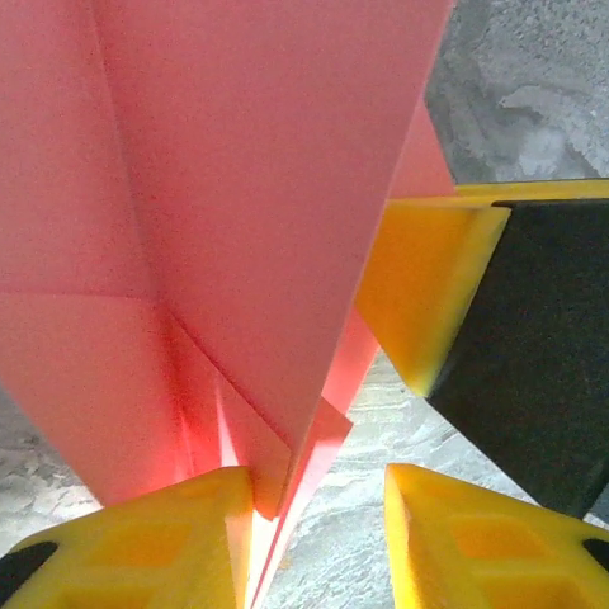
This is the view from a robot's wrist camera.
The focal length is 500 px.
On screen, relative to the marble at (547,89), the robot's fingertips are lower.
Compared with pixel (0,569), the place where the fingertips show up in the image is higher.
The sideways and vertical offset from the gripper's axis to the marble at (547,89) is 7 cm right and 7 cm up.
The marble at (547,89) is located 14 cm from the end effector's fingertips.
